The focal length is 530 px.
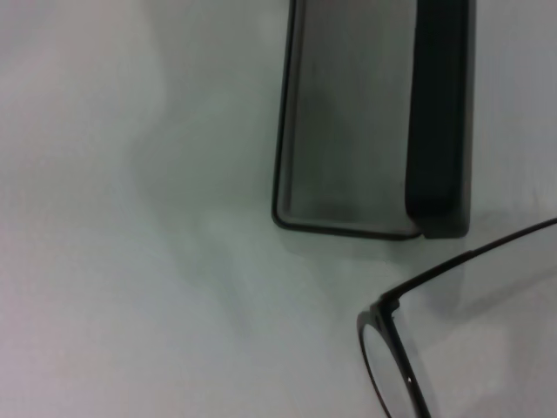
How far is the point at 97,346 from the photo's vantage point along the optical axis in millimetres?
228

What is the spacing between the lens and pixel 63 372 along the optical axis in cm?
22.6

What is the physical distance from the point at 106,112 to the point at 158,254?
2.77 inches

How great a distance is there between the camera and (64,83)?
0.805ft

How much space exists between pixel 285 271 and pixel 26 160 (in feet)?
0.412

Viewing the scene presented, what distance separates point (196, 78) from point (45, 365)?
0.144 metres

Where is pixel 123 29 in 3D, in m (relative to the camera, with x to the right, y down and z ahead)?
(-0.077, -0.086, 0.252)

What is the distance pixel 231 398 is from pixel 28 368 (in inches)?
3.42

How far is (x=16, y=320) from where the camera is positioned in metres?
0.228

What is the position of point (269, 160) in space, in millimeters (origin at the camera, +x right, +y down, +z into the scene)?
(-7, -24, 247)

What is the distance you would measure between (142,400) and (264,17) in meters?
0.185

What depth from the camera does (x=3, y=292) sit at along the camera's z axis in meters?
0.229

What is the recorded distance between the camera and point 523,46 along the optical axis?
0.856 feet

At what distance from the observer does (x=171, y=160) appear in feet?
0.796

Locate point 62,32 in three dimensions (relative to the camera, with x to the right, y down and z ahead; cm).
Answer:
(-10.4, -8.3, 24.9)

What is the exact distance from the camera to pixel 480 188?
248 millimetres

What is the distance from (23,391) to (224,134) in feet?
0.461

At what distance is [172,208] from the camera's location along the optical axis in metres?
0.239
